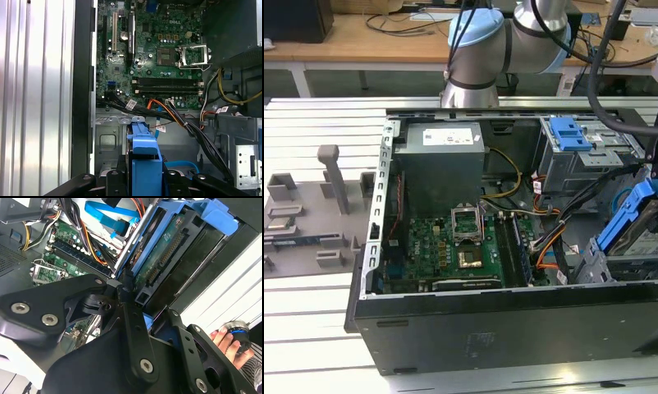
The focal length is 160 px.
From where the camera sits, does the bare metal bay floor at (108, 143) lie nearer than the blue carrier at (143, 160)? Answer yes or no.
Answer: No
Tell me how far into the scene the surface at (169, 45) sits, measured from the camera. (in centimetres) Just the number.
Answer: 37.0
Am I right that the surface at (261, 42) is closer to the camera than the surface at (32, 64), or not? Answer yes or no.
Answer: Yes
